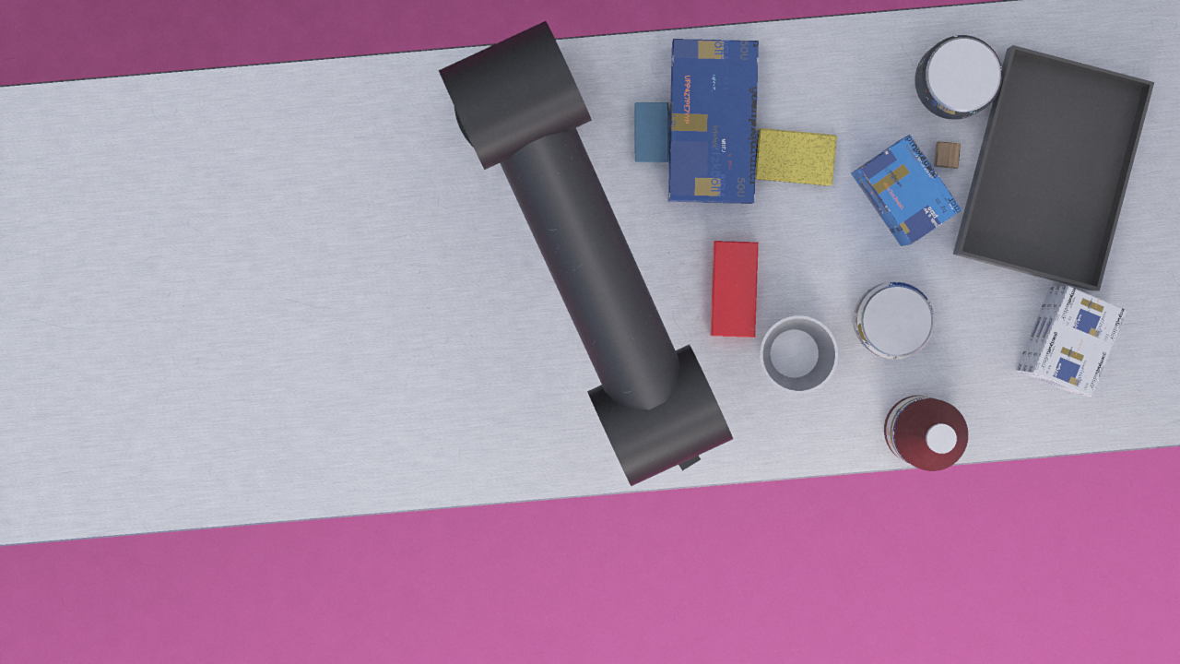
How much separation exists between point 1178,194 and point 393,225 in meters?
0.863

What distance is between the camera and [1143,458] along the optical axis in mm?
5049

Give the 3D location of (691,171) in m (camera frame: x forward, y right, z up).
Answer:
(4.365, 0.110, 0.173)

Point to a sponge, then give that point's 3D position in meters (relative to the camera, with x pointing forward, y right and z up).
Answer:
(796, 157), at (4.409, 0.225, 0.191)

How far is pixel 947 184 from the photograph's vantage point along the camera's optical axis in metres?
4.435

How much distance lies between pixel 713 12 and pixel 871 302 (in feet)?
2.682

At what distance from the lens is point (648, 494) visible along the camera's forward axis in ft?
16.567

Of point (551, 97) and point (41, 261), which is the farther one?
point (41, 261)

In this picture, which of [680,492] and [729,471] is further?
[680,492]

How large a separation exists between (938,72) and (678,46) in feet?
0.926

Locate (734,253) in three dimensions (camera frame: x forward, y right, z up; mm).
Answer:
(4388, 157, 86)

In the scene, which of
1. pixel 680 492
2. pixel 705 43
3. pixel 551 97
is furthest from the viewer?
pixel 680 492

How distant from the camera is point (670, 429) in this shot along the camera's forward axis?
3.938 metres

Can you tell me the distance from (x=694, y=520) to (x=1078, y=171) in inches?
33.30

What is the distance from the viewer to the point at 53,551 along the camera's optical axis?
5.051 meters

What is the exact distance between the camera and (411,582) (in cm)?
505.1

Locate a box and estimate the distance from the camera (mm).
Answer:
(906,191), 4278 mm

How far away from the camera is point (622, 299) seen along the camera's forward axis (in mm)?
3879

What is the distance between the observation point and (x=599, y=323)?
3.888 m
